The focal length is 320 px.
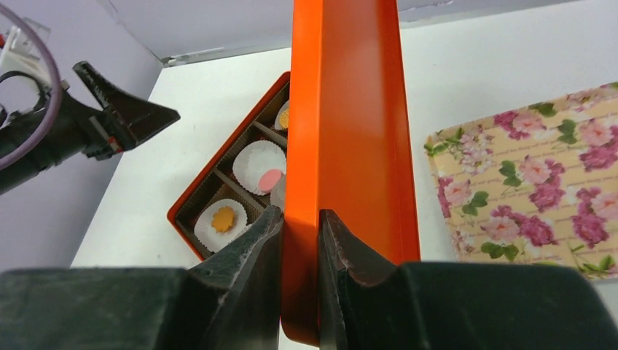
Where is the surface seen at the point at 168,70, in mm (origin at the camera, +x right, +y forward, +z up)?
(-354, 807, 267)

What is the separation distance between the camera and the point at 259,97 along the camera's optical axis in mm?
632

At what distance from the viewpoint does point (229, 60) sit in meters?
0.73

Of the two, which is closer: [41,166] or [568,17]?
[41,166]

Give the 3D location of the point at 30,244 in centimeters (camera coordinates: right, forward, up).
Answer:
(-54.5, 61.7, -13.8)

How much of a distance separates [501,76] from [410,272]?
51.7cm

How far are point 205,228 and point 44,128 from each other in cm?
26.4

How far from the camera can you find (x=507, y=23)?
48.7 centimetres

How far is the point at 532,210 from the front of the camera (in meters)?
0.36

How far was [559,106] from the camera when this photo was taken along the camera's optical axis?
15.60 inches

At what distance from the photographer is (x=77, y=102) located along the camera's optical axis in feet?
1.13

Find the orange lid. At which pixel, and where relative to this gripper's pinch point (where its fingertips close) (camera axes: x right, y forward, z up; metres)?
(342,109), offset (0.022, 0.022, 0.053)

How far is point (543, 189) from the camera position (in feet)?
1.20

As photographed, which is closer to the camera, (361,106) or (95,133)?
(361,106)

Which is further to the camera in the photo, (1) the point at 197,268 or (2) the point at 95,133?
(2) the point at 95,133

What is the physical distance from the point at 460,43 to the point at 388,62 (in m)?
0.32

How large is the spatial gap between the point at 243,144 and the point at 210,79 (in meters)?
0.27

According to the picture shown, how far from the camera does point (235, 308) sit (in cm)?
5.6
